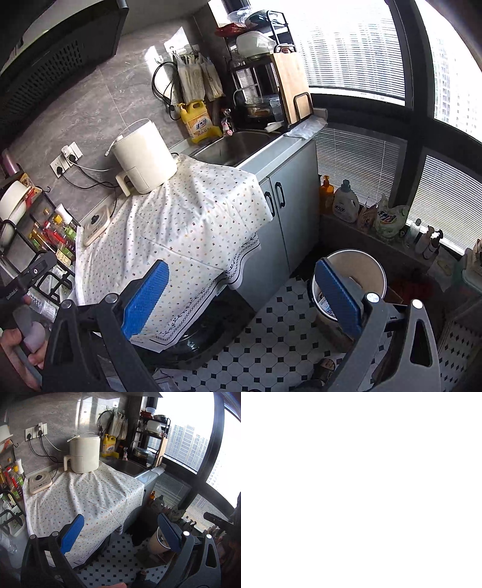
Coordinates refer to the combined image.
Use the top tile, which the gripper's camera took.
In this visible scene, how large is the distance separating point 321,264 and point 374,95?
83.6 centimetres

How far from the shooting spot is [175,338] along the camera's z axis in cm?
54.1

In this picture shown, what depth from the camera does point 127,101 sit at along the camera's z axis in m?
0.671

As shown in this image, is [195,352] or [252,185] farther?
[195,352]

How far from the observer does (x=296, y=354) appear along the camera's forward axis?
2.646 feet

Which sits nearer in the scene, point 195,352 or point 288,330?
point 195,352

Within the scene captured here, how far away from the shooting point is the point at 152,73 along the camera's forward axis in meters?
0.682

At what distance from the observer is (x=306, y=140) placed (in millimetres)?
677

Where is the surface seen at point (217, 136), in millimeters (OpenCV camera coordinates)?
(-122, -373, 931)

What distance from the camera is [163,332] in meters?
0.492

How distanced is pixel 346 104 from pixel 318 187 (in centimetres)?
45.5

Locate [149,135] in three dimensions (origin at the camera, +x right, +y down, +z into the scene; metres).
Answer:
(-0.348, -0.271, 0.607)

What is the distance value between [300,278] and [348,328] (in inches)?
49.72

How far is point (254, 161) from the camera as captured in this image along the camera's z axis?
628 millimetres

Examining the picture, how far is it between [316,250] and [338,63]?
117.9 cm

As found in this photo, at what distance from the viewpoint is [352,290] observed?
0.071m

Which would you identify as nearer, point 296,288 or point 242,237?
point 242,237

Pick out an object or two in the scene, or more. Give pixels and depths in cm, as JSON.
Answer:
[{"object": "tiled floor", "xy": [271, 340], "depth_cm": 92.2}, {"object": "bin", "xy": [358, 272], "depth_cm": 53.4}, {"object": "cabinet", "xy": [289, 211], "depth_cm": 81.1}]
